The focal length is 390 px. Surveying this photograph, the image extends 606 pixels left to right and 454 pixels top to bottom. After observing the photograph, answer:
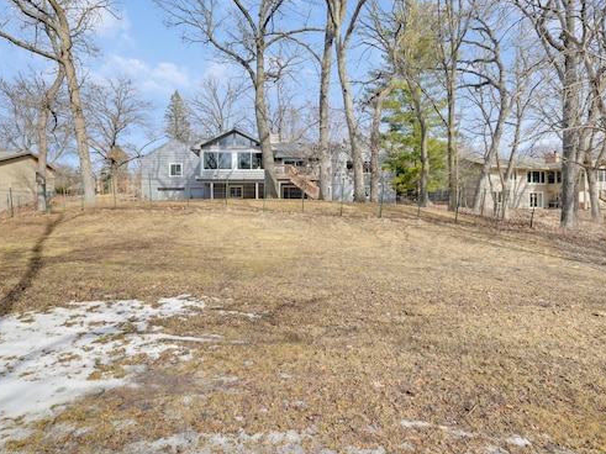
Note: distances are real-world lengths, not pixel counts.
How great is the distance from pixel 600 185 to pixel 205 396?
152 ft

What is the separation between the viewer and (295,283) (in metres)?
6.41

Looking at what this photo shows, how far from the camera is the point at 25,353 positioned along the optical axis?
143 inches

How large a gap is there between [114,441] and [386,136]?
27.0 meters

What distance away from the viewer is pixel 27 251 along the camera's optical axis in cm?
907

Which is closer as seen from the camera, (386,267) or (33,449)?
(33,449)

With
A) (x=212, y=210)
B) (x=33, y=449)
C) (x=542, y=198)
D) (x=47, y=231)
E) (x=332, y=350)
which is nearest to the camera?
(x=33, y=449)

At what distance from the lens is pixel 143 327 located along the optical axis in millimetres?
4327

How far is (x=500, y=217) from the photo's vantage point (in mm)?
17980

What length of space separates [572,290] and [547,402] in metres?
4.19

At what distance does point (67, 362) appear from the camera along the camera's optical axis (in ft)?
11.3

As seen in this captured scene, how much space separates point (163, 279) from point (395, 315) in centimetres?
379

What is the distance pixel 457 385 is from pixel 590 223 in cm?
2129

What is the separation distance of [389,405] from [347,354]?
0.87m

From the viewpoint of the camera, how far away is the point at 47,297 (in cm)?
540

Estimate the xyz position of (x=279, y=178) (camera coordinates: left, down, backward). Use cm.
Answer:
(185, -386, -3079)

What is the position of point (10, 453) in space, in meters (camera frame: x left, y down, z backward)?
(1.65, 1.28, -2.27)

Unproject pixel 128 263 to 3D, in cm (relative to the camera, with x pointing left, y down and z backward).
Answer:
(336, 70, -762)

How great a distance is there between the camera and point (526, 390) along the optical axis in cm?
303

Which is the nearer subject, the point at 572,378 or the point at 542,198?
the point at 572,378

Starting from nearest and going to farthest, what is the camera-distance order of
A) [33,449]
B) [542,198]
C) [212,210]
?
[33,449]
[212,210]
[542,198]

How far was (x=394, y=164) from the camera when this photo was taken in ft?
90.7

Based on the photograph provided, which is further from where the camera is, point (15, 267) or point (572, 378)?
point (15, 267)
